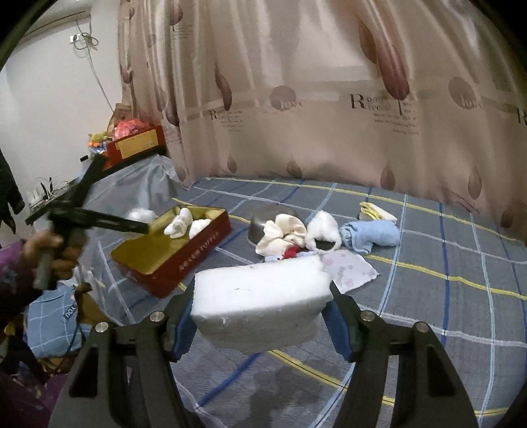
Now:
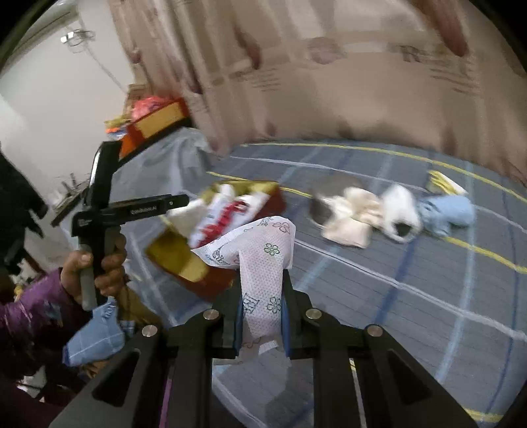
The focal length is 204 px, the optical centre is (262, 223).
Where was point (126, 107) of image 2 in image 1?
[110, 125]
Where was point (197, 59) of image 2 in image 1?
[179, 92]
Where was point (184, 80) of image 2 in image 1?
[164, 110]
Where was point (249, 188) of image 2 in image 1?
[204, 213]
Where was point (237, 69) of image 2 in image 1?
[211, 107]
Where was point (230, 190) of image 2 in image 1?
[186, 213]
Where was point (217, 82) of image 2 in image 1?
[193, 117]
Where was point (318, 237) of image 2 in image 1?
[252, 253]
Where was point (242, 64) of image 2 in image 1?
[215, 103]
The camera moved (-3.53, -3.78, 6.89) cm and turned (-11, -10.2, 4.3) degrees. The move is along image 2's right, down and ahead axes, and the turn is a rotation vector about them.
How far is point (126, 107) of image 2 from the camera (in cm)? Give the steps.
Same point in image 1: (110, 125)
Lens distortion: too large to triangulate
Depth ≈ 90.1 cm
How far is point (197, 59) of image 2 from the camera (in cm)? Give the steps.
Same point in image 1: (179, 92)
Lens distortion: too large to triangulate
Depth ≈ 51.2 cm
